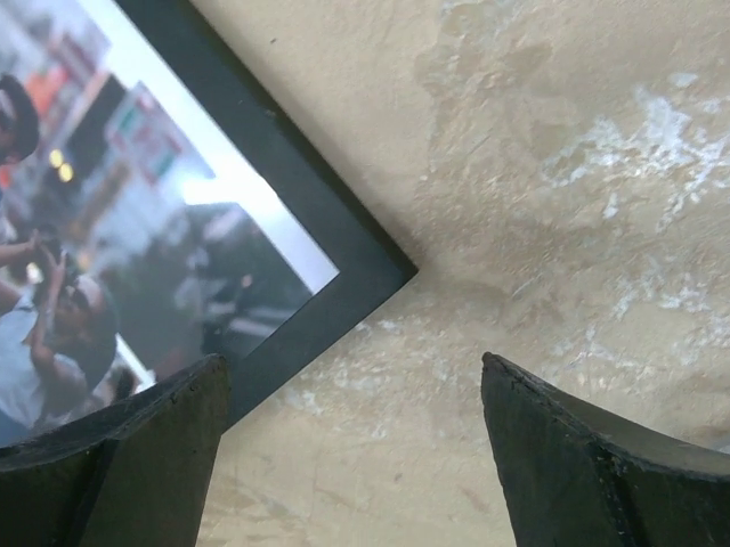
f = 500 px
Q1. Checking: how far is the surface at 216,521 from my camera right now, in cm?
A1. 27.5 cm

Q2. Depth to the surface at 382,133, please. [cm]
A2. 20.0 cm

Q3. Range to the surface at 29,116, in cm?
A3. 24.5 cm

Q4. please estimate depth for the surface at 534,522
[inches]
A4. 4.0 in

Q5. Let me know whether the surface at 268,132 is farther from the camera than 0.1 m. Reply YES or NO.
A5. YES

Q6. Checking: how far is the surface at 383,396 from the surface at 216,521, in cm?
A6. 13.5 cm

